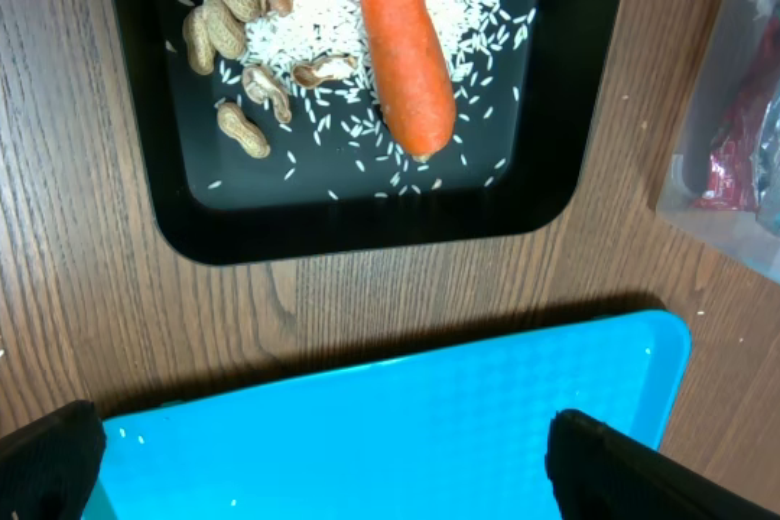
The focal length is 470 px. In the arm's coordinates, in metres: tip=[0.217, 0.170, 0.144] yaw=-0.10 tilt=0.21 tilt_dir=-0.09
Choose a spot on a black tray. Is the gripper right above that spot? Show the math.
Black tray: at (272, 218)
Spot straight below the gripper: (261, 197)
Gap right in the image ≈ 0.004 m
Gap up in the image ≈ -0.010 m
Image right, in the arm's axes = (cos(yaw), sin(yaw)) = (cos(-0.10), sin(-0.10)) = (0.995, -0.100)
Image up, in the arm's axes = (-sin(yaw), cos(yaw)) = (0.100, 0.995)
Move = gap right * image right + gap up * image up = 0.004 * (0.995, -0.100) + (-0.010) * (0.100, 0.995) = (0.003, -0.010) m
Target = tip + move = (0.217, 0.170) + (0.003, -0.010) = (0.220, 0.160) m
Distance to move = sqrt(0.003^2 + (-0.010)^2) = 0.010 m
Lined up (within 0.02 m)? 0.010 < 0.02, so yes
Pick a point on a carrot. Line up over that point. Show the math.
Carrot: at (409, 65)
Spot straight below the gripper: (261, 197)
Gap right in the image ≈ 0.059 m
Gap up in the image ≈ 0.061 m
Image right, in the arm's axes = (cos(yaw), sin(yaw)) = (cos(-0.10), sin(-0.10)) = (0.995, -0.100)
Image up, in the arm's axes = (-sin(yaw), cos(yaw)) = (0.100, 0.995)
Move = gap right * image right + gap up * image up = 0.059 * (0.995, -0.100) + 0.061 * (0.100, 0.995) = (0.065, 0.055) m
Target = tip + move = (0.217, 0.170) + (0.065, 0.055) = (0.282, 0.225) m
Distance to move = sqrt(0.065^2 + 0.055^2) = 0.085 m
Lined up before the move (within 0.02 m)? 0.085 >= 0.02, so no
